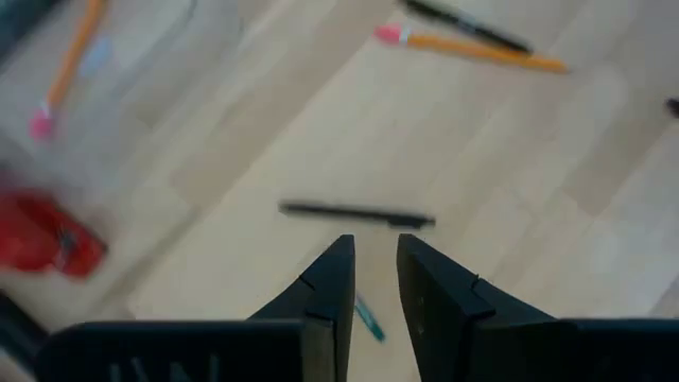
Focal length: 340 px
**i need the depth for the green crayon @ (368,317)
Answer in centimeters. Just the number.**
31.3

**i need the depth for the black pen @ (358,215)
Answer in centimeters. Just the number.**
31.8

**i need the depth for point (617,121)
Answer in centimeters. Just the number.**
33.9

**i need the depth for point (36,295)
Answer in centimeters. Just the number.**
30.7

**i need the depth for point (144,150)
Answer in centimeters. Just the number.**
32.1

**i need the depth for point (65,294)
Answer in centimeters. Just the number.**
30.7

